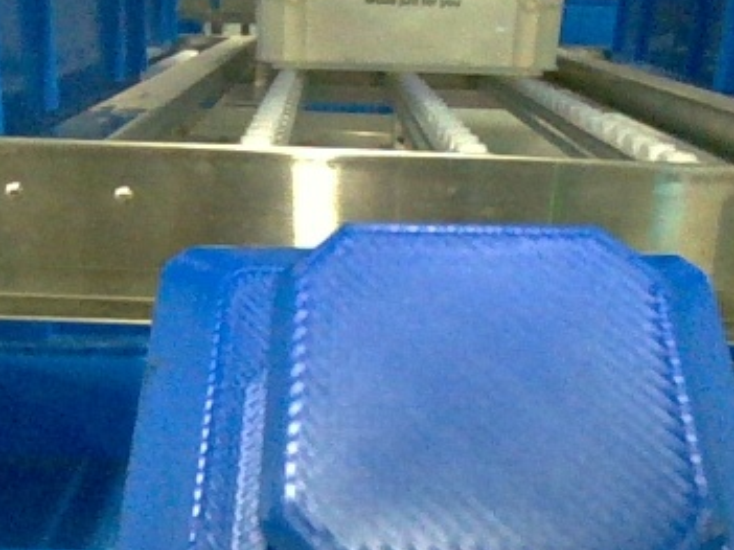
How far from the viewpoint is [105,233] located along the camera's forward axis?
0.44 meters

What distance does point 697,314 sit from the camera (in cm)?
6.9

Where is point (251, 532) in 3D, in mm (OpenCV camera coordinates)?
(-9, 20, 65)

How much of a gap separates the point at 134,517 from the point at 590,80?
1.02 meters

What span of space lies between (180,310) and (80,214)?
390 mm

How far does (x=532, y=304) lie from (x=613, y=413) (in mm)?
10

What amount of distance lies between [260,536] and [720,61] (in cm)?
89.7

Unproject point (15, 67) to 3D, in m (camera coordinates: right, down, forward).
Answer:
(-0.202, -0.119, 0.485)

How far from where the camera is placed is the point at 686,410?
65 millimetres

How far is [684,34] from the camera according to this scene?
1092 mm

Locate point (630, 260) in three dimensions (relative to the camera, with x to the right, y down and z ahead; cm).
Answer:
(2.2, -0.1, 7.1)

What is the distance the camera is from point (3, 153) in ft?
1.39

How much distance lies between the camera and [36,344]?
43.57 inches

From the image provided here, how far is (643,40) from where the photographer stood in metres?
1.22

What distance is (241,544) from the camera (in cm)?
6.5

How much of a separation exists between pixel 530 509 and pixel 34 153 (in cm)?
41.4

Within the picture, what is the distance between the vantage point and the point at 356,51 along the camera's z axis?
1080 millimetres

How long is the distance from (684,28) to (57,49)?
32.34 inches
